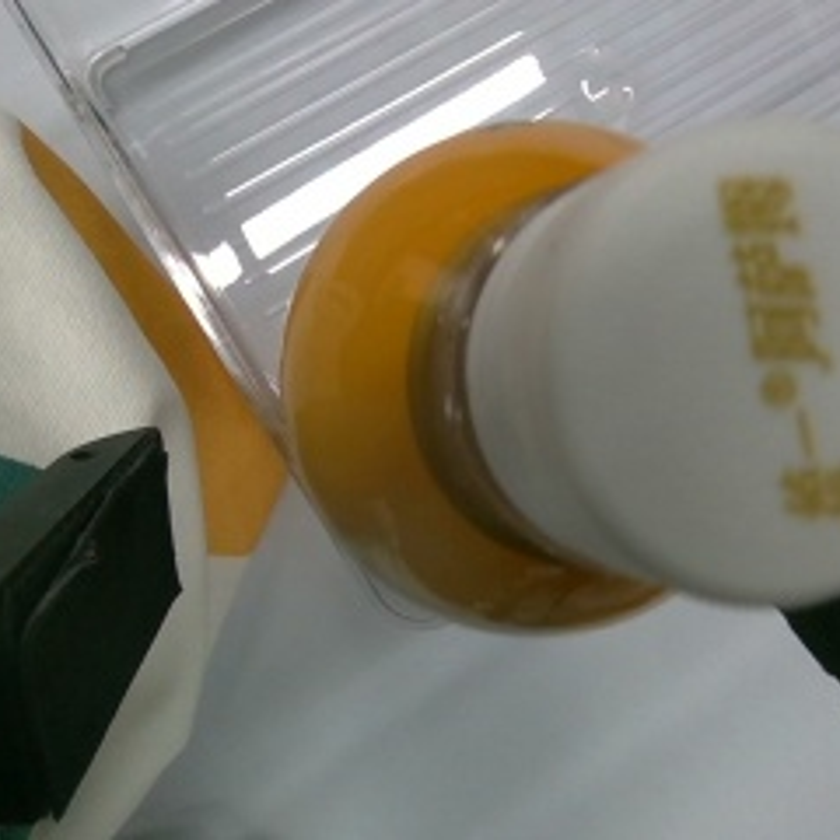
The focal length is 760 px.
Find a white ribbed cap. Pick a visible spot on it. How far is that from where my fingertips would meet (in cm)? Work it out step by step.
Where the fingertips would meet: pixel (460, 470), depth ≈ 11.4 cm
White ribbed cap: pixel (733, 334), depth ≈ 4.4 cm
Forward = object depth - fingertip depth = 4.4 - 11.4 = -7.0 cm
Right of the fingertips ≈ 1.0 cm
Down from the fingertips ≈ -1.2 cm
Distance = √(forward² + right² + down²) = √((-7.0)² + 1.0² + (-1.2)²) = 7.2 cm
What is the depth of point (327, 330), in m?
0.082
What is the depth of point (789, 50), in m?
0.223
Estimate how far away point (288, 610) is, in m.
0.211
